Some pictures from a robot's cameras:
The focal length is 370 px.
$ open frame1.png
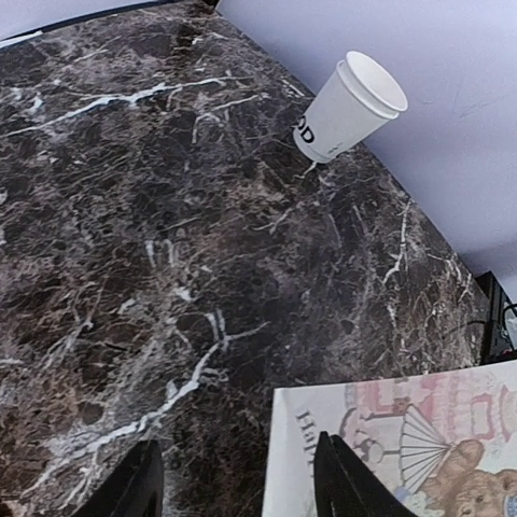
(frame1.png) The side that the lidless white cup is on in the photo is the right.
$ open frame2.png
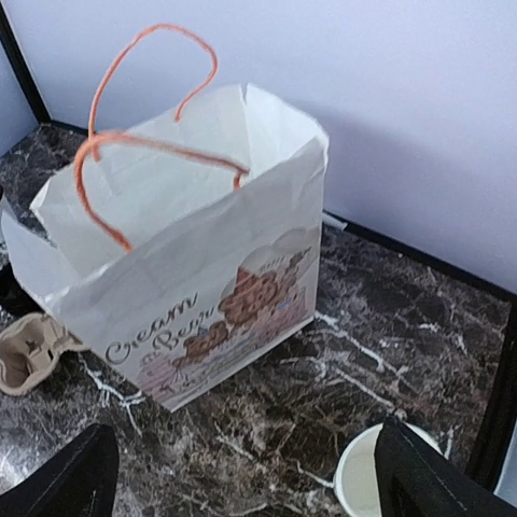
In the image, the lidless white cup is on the right.
